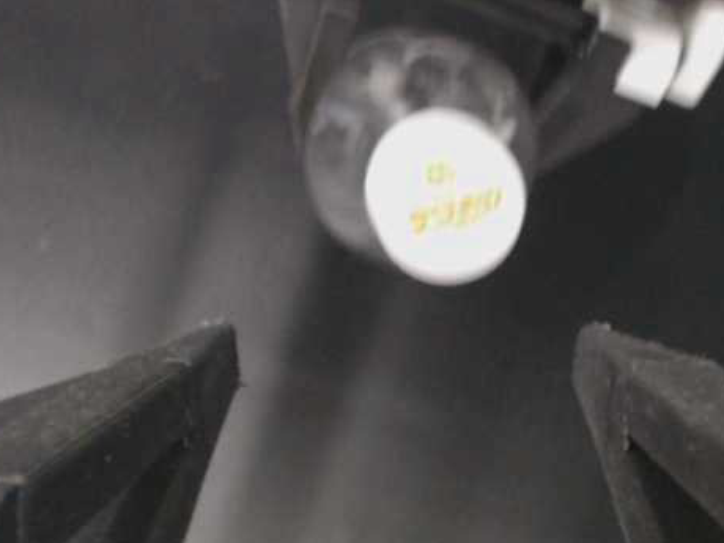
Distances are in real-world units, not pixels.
What's the spatial distance between the spot at pixel <11, 132> and the spot at pixel <466, 136>?

25.6 cm

Estimate depth: the spot at pixel <161, 461>.

13.0 cm

Who's farther from the camera here, the spot at pixel <123, 517> or the spot at pixel <169, 166>?

The spot at pixel <169, 166>

what depth is the spot at pixel <466, 136> at

21.4 cm

Which is nearer to the camera, would you say: the spot at pixel <11, 132> or the spot at pixel <631, 468>?

The spot at pixel <631, 468>

Q: distance between the spot at pixel <631, 468> and the spot at pixel <123, 517>?

6.5 cm

Given 20 cm, is the spot at pixel <243, 421> nearer the camera than that? (Y/N)

N

